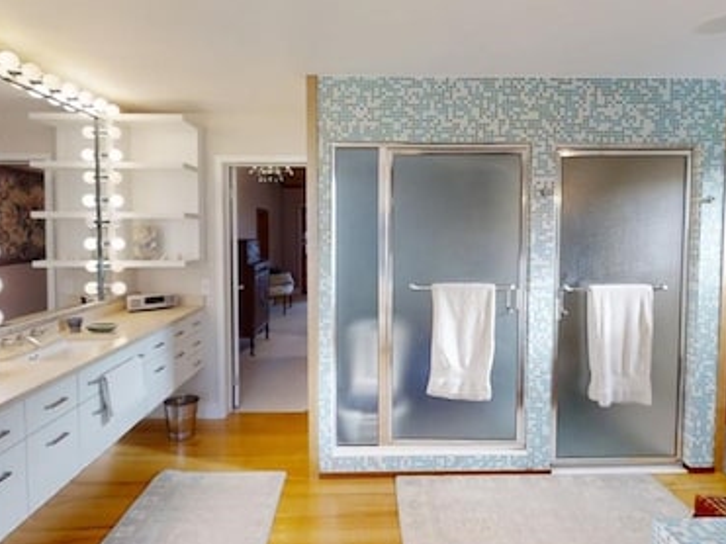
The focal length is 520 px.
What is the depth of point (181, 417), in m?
3.561
